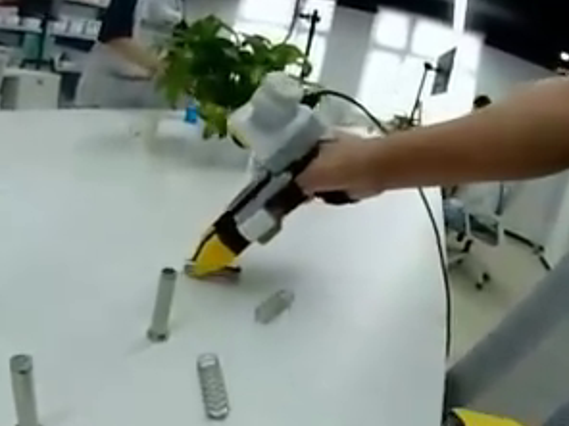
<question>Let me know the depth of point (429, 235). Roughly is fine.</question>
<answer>0.81 m.</answer>
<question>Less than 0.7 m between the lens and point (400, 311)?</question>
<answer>Yes.</answer>
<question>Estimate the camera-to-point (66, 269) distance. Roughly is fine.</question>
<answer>0.33 m.</answer>
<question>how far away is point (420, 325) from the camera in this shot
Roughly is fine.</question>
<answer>0.42 m.</answer>
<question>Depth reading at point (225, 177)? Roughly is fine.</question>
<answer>0.80 m.</answer>
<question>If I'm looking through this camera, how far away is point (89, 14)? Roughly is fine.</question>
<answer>4.31 m.</answer>
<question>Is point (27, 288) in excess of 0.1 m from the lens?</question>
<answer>Yes.</answer>
